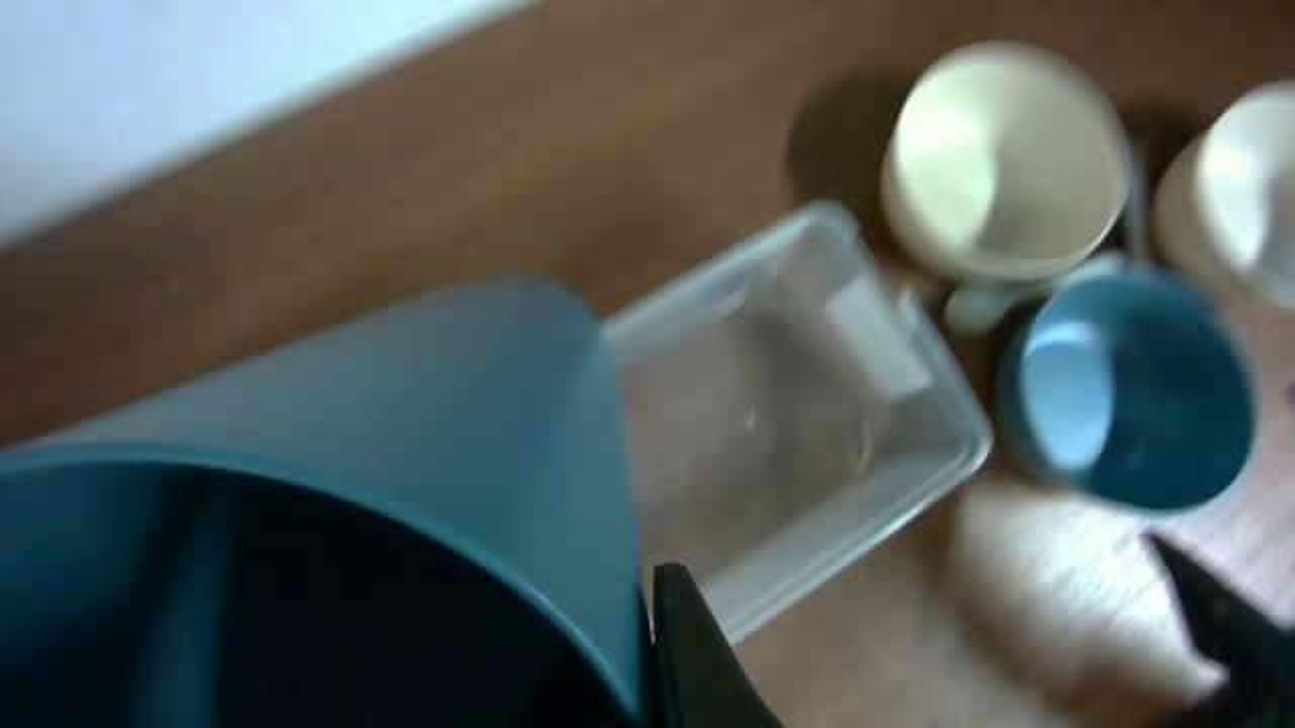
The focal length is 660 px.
(1) Camera-to-blue cup seen at (1126, 397) range?
(1) 498 millimeters
(2) 770 millimeters
(3) 1191 millimeters
Solution: 1
(2) i need the depth for the container seen at (806, 417)
(1) 342 millimeters
(2) 483 millimeters
(3) 681 millimeters
(4) 242 millimeters
Solution: 2
(3) What would you say the width of the blue cup seen at (1126, 397) is?
(1) 263 millimeters
(2) 396 millimeters
(3) 175 millimeters
Solution: 3
